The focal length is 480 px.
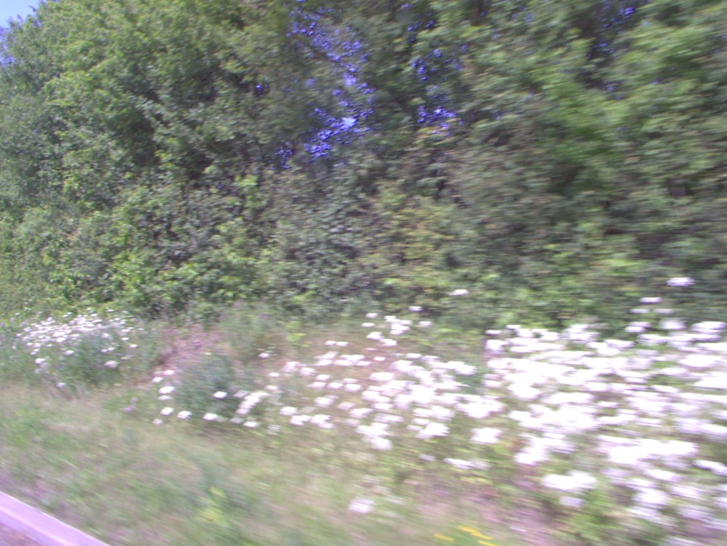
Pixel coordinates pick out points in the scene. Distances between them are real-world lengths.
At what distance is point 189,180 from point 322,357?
19.1 feet

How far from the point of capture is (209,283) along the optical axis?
9.15 metres

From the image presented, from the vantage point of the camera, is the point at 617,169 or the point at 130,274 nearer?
the point at 617,169

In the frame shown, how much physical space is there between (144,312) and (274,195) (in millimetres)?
3427

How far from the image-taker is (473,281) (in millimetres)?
6144

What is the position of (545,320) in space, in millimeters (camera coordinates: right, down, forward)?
(1936, 484, 5116)

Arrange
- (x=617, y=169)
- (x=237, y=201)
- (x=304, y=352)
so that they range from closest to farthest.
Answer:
(x=617, y=169)
(x=304, y=352)
(x=237, y=201)

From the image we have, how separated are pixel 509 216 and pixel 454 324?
1.47 metres

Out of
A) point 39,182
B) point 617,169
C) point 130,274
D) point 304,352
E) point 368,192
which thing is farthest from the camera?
point 39,182

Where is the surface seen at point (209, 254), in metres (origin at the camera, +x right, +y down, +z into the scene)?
(-2.93, -0.33, 9.28)

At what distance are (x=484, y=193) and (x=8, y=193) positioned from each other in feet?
58.3

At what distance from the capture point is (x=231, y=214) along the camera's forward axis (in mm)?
9035

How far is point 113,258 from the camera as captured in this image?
11376 millimetres

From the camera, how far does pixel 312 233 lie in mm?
7591

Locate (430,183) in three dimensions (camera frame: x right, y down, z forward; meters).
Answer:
(0.91, -1.16, 6.56)

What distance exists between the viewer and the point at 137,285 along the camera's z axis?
989 cm

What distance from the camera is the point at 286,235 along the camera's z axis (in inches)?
313

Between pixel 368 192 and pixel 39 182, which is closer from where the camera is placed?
pixel 368 192

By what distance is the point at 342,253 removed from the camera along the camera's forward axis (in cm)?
730

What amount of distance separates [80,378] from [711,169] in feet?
26.8

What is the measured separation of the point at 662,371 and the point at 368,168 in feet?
14.8

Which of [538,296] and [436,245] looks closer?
[538,296]

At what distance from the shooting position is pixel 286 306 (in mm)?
7784
